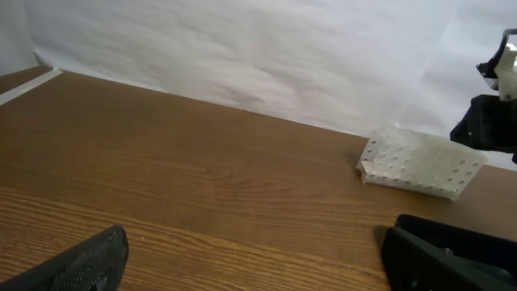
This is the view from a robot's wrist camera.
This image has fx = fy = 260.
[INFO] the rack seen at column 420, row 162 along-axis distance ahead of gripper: 33.0 centimeters
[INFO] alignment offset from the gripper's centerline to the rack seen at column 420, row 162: Right: 26.4 centimeters and down: 14.9 centimeters
